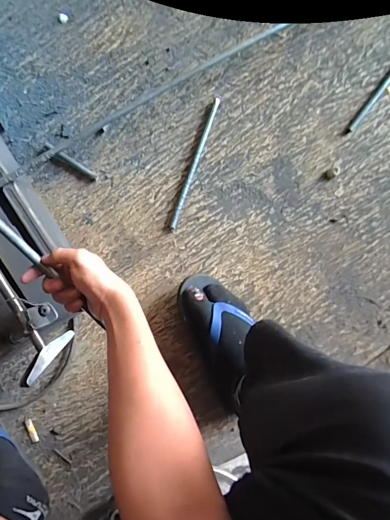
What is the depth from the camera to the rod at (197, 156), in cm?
61.5
